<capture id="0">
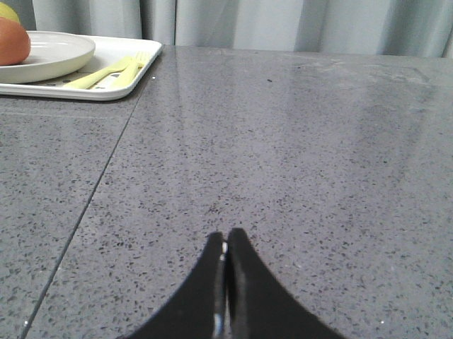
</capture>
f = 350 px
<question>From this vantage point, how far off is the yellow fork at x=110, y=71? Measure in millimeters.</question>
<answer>Roughly 468 millimetres from the viewpoint.</answer>
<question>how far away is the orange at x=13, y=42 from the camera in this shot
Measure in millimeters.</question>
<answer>Approximately 435 millimetres.</answer>
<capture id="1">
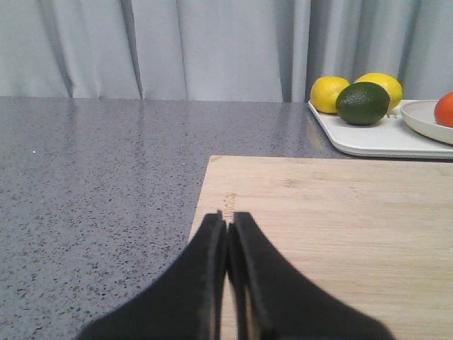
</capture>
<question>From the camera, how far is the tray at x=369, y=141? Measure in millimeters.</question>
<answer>Approximately 472 millimetres.</answer>
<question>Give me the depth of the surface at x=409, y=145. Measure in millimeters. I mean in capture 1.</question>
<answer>458 millimetres from the camera.</answer>
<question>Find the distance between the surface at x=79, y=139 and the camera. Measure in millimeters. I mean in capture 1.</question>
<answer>Maybe 476 millimetres.</answer>
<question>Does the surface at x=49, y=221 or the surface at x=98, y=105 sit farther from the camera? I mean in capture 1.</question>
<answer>It would be the surface at x=98, y=105.</answer>
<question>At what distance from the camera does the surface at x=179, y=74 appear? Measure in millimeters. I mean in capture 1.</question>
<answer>Its depth is about 671 millimetres.</answer>
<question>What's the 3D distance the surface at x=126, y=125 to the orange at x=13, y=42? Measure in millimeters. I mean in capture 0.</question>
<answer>Roughly 218 millimetres in a straight line.</answer>
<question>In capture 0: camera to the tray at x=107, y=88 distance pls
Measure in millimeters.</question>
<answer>The camera is 419 millimetres from the tray at x=107, y=88.</answer>
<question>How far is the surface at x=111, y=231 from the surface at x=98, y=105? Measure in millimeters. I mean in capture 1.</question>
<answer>approx 437 millimetres</answer>
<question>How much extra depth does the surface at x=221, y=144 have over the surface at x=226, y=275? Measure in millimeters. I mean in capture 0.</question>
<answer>231 millimetres farther.</answer>
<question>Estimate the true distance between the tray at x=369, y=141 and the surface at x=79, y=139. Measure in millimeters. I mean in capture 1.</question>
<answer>I'd say 394 millimetres.</answer>
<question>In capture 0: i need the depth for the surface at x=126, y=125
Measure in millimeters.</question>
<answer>344 millimetres or so.</answer>
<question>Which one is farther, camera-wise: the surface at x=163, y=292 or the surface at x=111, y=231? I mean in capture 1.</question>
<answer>The surface at x=111, y=231 is the more distant one.</answer>
